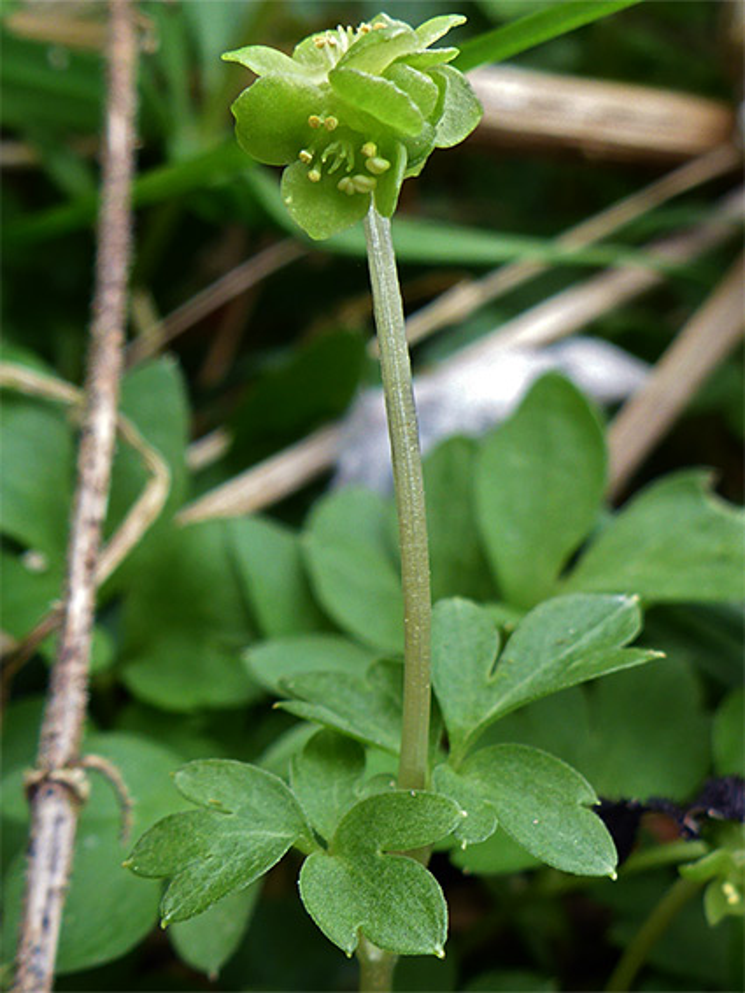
How far does the curved dry stalk at <509, 337> lie from the point of view of this shot, in mm? 79
How far apart, point to point, are the curved dry stalk at <509, 337> and the basal leaf at <540, 488>, in mm? 18
Which one is closer up, the green stem at <407, 497> or the dry twig at <677, 378>? green stem
What's the dry twig at <677, 378>'s width, in mm? 2
Please tell me the depth of the basal leaf at <540, 488> as seen from the camera. Answer in mm. 63
